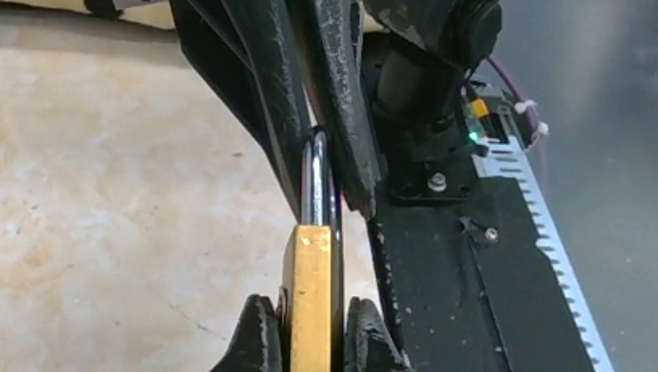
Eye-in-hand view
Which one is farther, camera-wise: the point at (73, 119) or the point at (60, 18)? point at (60, 18)
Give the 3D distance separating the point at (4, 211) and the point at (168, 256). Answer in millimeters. 109
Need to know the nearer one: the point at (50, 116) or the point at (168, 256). point at (168, 256)
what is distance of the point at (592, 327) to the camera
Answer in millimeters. 434
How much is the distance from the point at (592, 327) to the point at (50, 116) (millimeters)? 396
